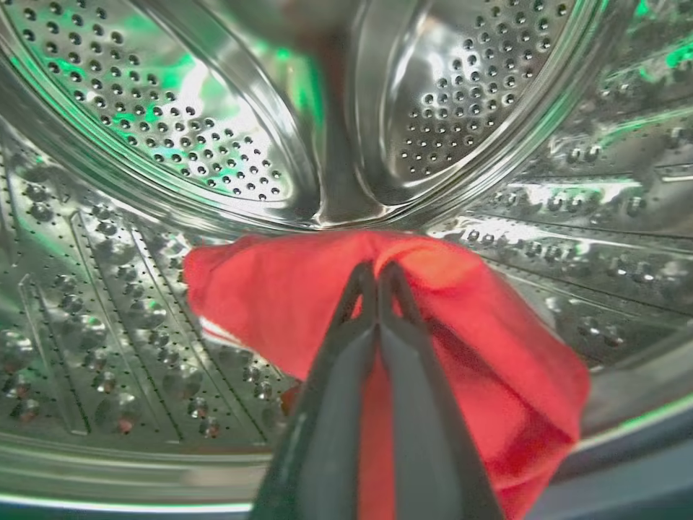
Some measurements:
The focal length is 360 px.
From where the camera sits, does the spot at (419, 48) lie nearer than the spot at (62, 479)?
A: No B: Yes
A
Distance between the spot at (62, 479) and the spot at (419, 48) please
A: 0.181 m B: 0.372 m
B
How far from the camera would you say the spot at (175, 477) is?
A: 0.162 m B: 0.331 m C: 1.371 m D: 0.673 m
A
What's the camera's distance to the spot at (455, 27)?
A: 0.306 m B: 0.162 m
A
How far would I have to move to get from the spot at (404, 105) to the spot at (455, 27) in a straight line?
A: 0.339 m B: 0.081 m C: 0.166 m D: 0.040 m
B
